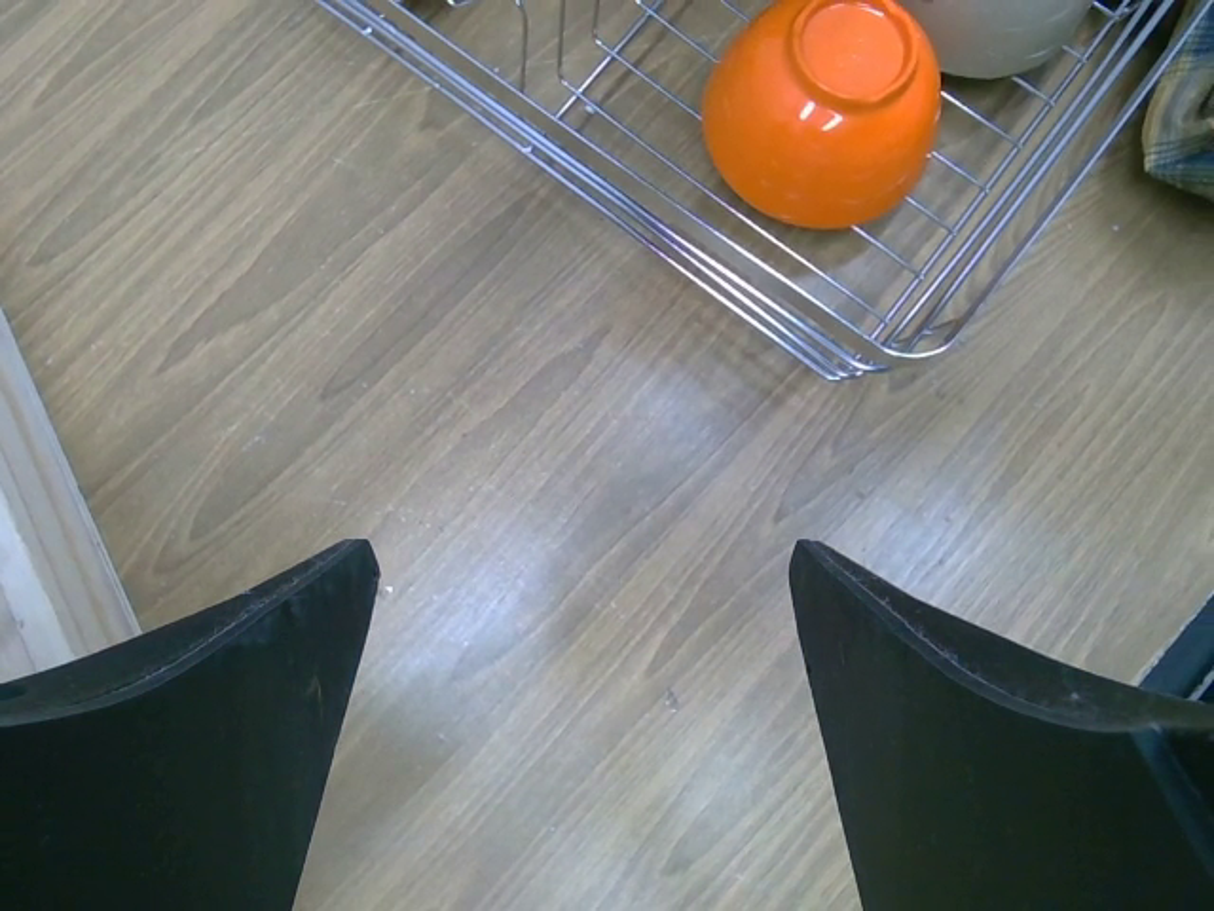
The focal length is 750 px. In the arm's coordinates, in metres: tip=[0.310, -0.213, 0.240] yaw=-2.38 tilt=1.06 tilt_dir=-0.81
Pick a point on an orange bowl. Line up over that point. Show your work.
Orange bowl: at (820, 109)
Spot straight below the gripper: (599, 587)
Offset right in the picture ≈ 0.098 m
Offset up in the picture ≈ 0.202 m
Picture right, in the arm's axes = (cos(yaw), sin(yaw)) = (cos(-2.38), sin(-2.38)) = (-0.724, -0.690)
Picture up, in the arm's axes = (-sin(yaw), cos(yaw)) = (0.690, -0.724)
Move = offset right × picture right + offset up × picture up = 0.098 × (-0.724, -0.690) + 0.202 × (0.690, -0.724) = (0.068, -0.214) m
Target = tip + move = (0.310, -0.213) + (0.068, -0.214) = (0.378, -0.427) m
Distance to move = √(0.068² + (-0.214)²) = 0.225 m
Lined up before the move (within 0.02 m)? 0.225 ≥ 0.02, so no
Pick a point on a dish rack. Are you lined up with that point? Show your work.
Dish rack: at (588, 84)
Spot straight below the gripper: (599, 587)
Offset right in the picture ≈ -0.005 m
Offset up in the picture ≈ 0.271 m
Picture right, in the arm's axes = (cos(yaw), sin(yaw)) = (cos(-2.38), sin(-2.38)) = (-0.724, -0.690)
Picture up, in the arm's axes = (-sin(yaw), cos(yaw)) = (0.690, -0.724)
Move = offset right × picture right + offset up × picture up = -0.005 × (-0.724, -0.690) + 0.271 × (0.690, -0.724) = (0.191, -0.193) m
Target = tip + move = (0.310, -0.213) + (0.191, -0.193) = (0.501, -0.406) m
Distance to move = √(0.191² + (-0.193)²) = 0.272 m
Lined up (within 0.02 m)? 0.272 ≥ 0.02, so no
